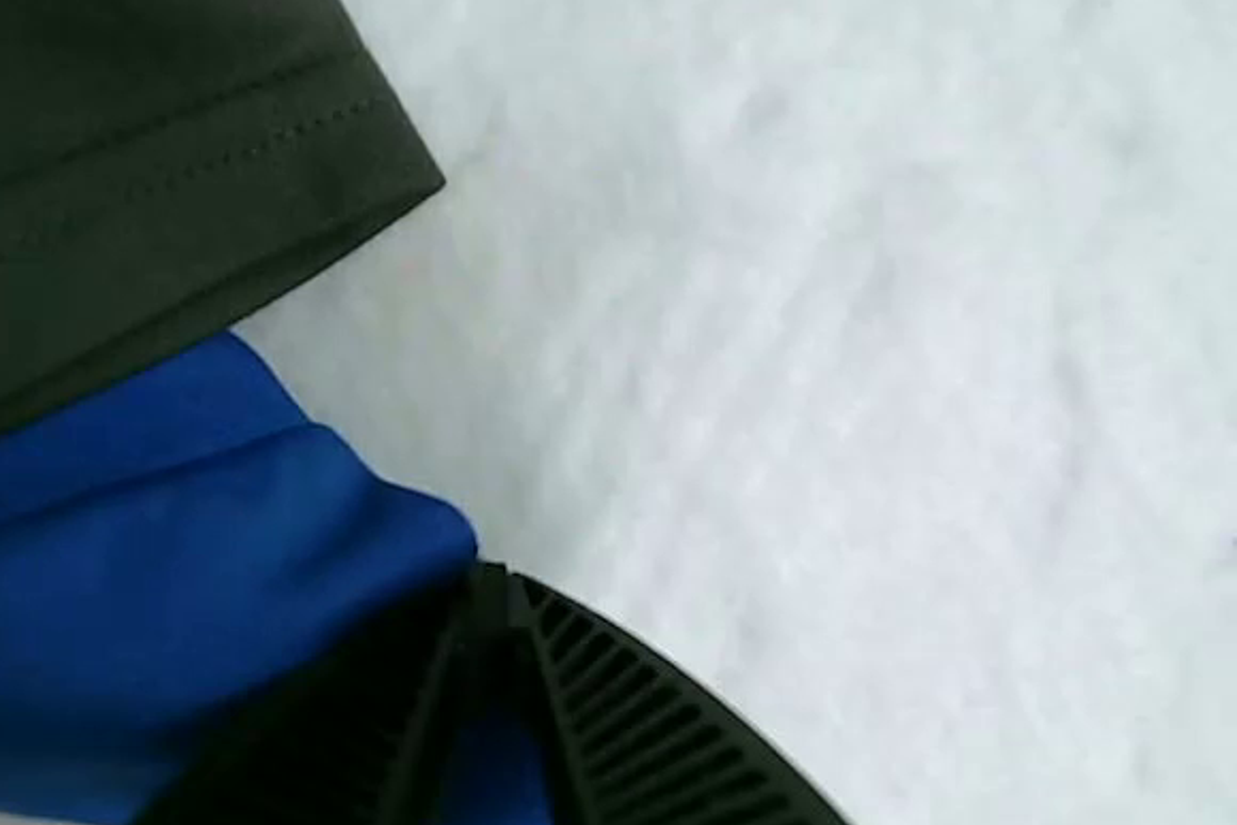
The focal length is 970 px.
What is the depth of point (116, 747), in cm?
10.2
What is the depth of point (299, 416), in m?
0.12
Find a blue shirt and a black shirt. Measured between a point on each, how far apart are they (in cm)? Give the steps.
Blue shirt: pixel (109, 608), depth ~ 10.0 cm
Black shirt: pixel (88, 137), depth ~ 9.7 cm
Gap across the image ~ 4.7 cm
Depth gap = 10.0 - 9.7 = 0.3 cm
Total distance = sqrt(gap across the image**2 + depth gap**2) = sqrt(4.7**2 + 0.3**2) = 4.7 cm
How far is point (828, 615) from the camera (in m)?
0.13
